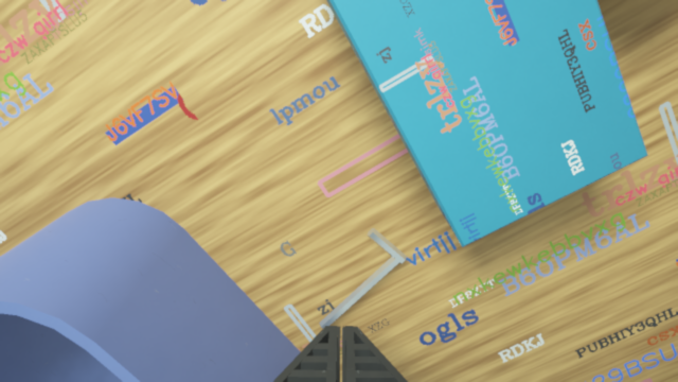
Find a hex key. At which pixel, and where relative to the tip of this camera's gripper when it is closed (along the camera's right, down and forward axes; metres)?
(371, 279), offset (0.013, -0.014, 0.022)

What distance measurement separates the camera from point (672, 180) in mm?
163

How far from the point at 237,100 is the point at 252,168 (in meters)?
0.026

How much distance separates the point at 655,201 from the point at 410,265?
10.0cm

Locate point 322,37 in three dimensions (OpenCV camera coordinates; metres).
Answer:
(-0.006, -0.053, 0.143)

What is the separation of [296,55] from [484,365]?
16.1 centimetres

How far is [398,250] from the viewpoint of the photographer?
17.0cm

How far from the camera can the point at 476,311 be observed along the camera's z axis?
18.3 cm

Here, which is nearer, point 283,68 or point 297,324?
point 283,68

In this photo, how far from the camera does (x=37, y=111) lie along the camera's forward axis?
151 millimetres

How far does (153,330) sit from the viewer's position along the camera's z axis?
0.124 meters

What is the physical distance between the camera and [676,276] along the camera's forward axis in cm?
17.8

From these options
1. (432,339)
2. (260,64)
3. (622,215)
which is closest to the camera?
(260,64)

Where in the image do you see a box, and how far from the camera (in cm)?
[497, 100], 11.5 cm

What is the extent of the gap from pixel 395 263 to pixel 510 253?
0.048 metres

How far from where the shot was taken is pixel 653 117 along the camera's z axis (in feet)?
0.505

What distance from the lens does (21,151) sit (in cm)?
15.6

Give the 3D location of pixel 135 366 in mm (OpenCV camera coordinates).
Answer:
(-55, 47, 112)
